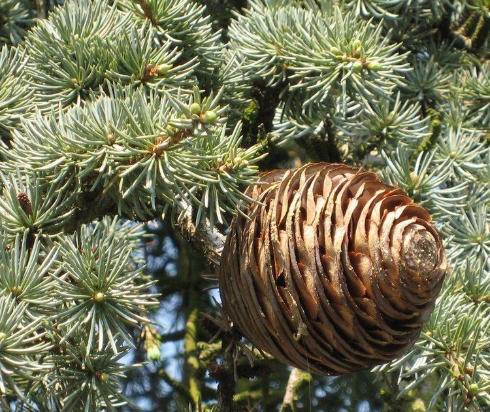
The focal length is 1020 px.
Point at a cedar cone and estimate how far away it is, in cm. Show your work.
Pixel: (331, 269)
Endpoints: (221, 257), (441, 282)
Apparent size = sqrt((441 - 221)**2 + (282 - 257)**2) = 221 px
Physical size ~ 6.3 cm
Distance from the camera = focal length * physical size / apparent size = 1020 * 6.3 / 221 = 29.1 cm
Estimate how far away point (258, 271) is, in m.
0.30
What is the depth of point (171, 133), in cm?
27.7
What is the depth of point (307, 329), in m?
0.29
